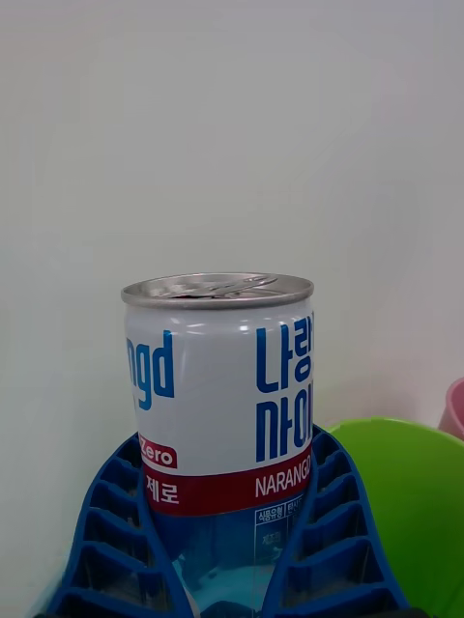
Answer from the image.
Estimate how far from the lens point [74, 471] is. Use m. A rough figure will do. Answer: Around 0.32 meters.
Estimate how far from the lens point [54, 222] is. Use m. A rough figure will do. Answer: Around 0.26 meters.
Estimate how far from the lens point [329, 319] is. Use m. A rough figure will do. Answer: Around 0.39 meters.
Estimate how far from the lens point [169, 172] is. Use m. A rough figure will do. Answer: Around 0.27 meters.
Estimate how far from the lens point [155, 260] is. Use m. A rough figure will do. Answer: Around 0.29 meters.
Estimate how far from the lens point [86, 325] is. Use m. A rough figure will do. Answer: Around 0.28 meters.
